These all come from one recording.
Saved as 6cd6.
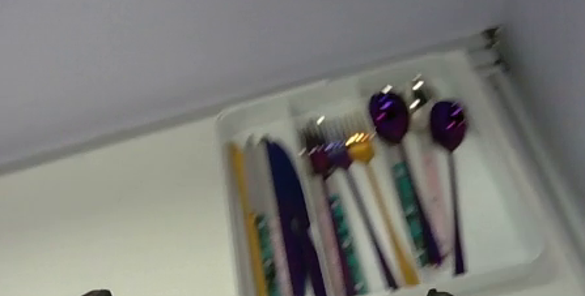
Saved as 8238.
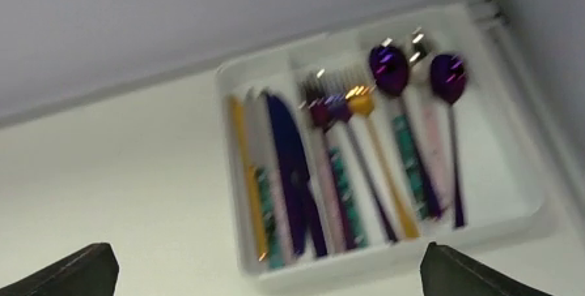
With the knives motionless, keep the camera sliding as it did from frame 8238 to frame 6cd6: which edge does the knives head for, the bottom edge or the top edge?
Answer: the bottom edge
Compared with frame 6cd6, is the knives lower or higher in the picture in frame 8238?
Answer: higher
